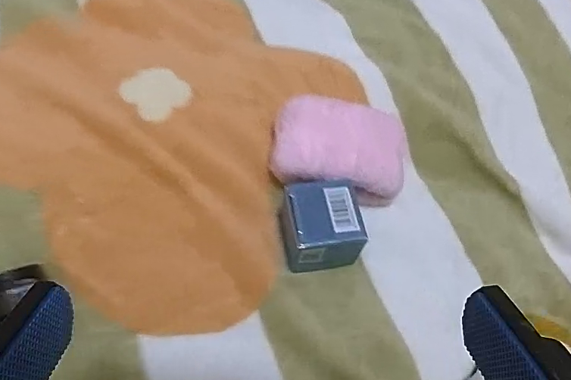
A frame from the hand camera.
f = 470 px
Need to know how long the pink towel is before moving on. Tell me briefly.
around 7.9 cm
What distance separates the pink towel from the camera? Tell me briefly.
That's 26.2 cm.
Measure how far the pink towel @ (326, 138) and the blue box @ (321, 216) are from each other. Tell me briefly.
That's roughly 4.8 cm.
distance from camera to the blue box @ (321, 216)? Tell me briefly.
23.6 cm.
